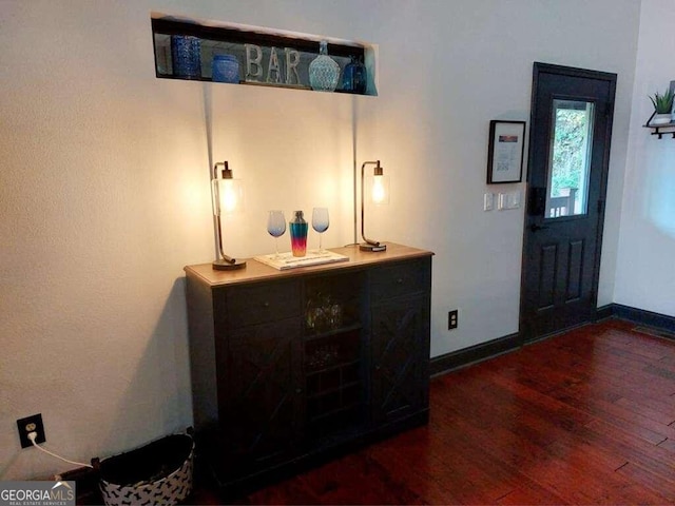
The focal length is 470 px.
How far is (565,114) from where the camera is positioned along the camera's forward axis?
11.3 ft

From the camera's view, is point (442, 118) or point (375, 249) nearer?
point (375, 249)

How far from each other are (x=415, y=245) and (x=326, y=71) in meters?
1.13

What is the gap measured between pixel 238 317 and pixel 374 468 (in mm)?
966

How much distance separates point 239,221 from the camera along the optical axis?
2227 mm

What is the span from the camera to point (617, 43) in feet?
11.8

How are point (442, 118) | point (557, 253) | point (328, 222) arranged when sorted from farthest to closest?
point (557, 253) → point (442, 118) → point (328, 222)

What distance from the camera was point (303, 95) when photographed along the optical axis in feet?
7.58

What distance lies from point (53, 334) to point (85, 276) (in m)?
0.26

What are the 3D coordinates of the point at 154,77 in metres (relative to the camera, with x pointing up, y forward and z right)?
(0.73, 1.94, -0.76)

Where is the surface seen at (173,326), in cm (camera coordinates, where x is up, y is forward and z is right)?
(-33, 212, -75)

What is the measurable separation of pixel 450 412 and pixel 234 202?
167 centimetres

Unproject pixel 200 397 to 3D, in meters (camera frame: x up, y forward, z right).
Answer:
(-0.65, 2.09, -0.61)

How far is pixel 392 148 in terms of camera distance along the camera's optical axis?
2.65 metres

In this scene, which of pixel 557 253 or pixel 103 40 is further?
pixel 557 253

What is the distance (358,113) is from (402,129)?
0.31 meters

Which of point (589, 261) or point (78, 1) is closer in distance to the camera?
point (78, 1)

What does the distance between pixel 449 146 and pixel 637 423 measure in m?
1.85

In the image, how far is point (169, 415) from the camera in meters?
2.17

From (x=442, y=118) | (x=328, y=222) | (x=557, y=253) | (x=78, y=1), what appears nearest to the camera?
(x=78, y=1)

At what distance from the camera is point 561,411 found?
260 cm

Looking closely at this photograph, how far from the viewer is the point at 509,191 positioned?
10.6 feet

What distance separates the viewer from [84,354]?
194 centimetres
